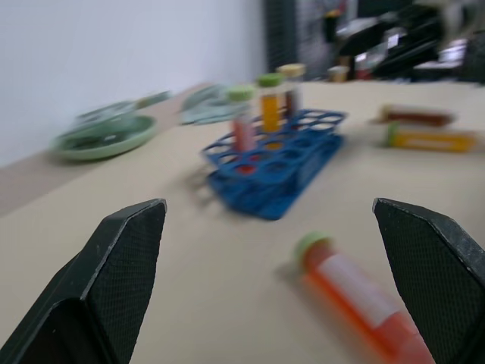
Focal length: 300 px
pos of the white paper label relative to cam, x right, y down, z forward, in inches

[3.0, 2.7, 7.5]

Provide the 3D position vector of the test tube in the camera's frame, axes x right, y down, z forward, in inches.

[1.3, -5.2, 15.0]

